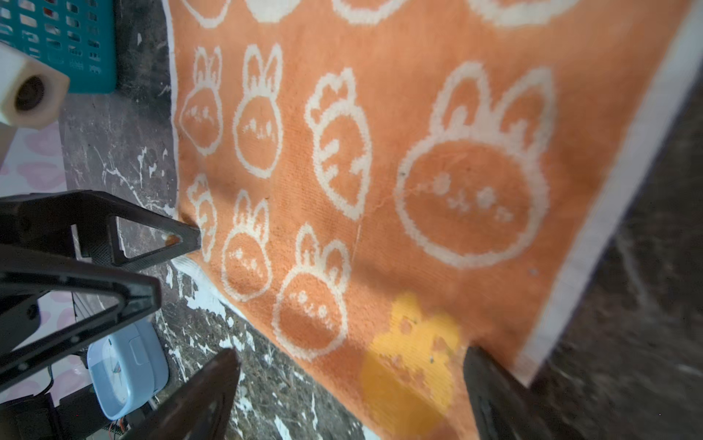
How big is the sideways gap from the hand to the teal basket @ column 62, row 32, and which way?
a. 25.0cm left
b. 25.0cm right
a.
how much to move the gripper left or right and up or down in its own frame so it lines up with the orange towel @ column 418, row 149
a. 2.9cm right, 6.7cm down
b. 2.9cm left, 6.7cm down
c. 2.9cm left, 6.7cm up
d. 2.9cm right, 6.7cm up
d.
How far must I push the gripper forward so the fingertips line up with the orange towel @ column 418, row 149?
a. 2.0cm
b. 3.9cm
b.
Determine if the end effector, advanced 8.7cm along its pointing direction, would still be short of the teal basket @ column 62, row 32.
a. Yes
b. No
a.
